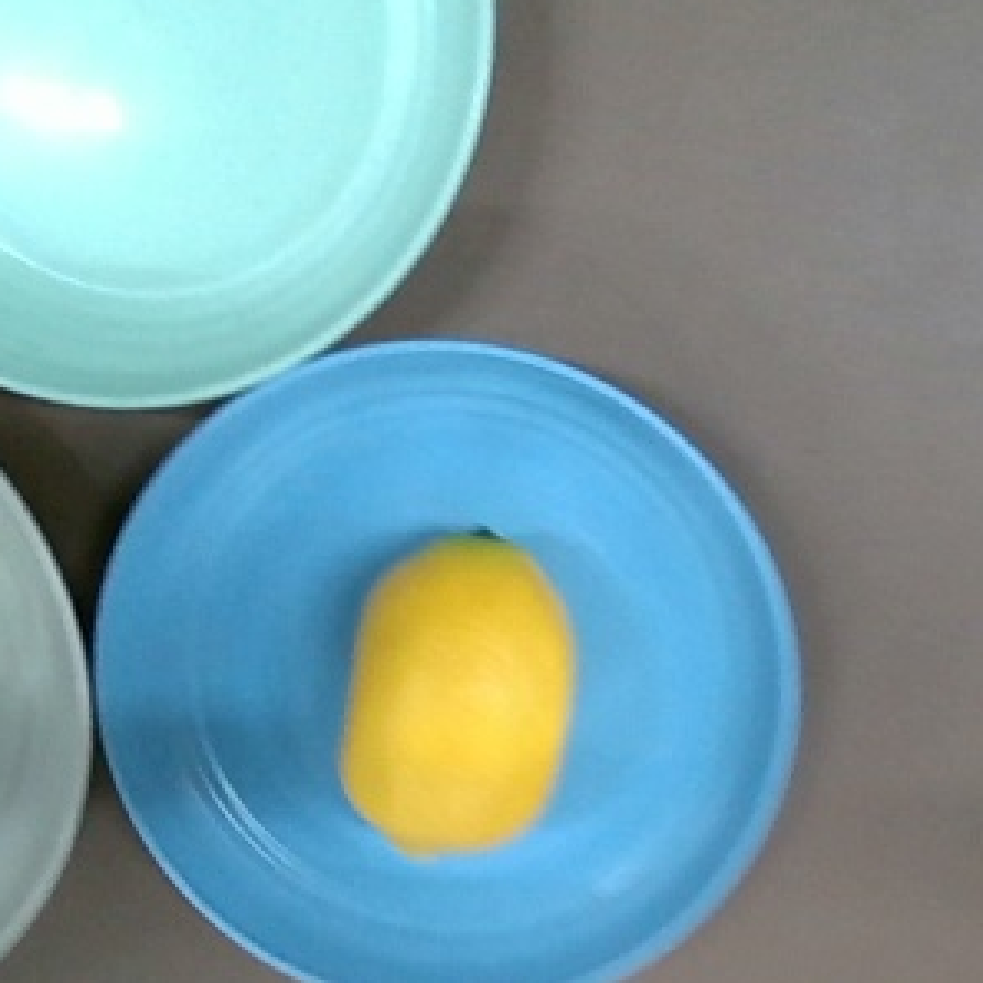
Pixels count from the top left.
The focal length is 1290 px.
Do you know how wide the lemon located at (458, 693) is in centimeters?

5.6 centimeters

How far is it from the blue plate located at (653, 561) over to the lemon located at (458, 693) in centimeters?

7.6 centimeters

How long is the lemon located at (458, 693) from one end to the other in centimeters?

8.4 centimeters

